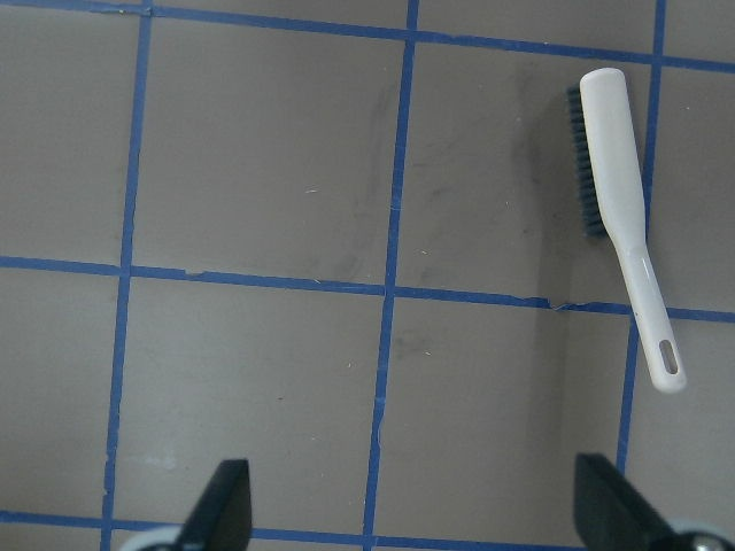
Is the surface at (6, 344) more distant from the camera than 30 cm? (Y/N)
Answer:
Y.
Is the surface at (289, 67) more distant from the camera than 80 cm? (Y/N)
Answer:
N.
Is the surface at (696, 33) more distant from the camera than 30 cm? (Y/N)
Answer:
Y.
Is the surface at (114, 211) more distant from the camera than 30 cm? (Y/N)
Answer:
Y.
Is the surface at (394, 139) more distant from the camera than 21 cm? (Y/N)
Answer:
Y.
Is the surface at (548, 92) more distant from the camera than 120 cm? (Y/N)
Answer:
N.
